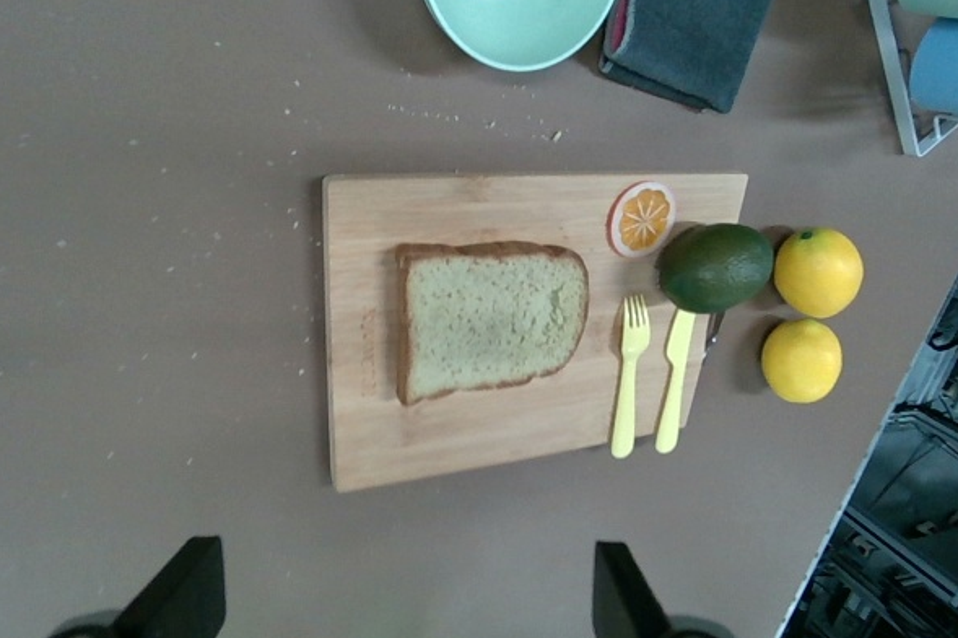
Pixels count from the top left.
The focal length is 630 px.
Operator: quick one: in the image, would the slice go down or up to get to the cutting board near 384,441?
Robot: Down
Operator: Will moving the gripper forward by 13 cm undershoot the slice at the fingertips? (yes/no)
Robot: Yes
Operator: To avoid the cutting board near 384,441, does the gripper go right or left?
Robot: Right
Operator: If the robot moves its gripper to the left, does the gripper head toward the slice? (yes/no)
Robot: No
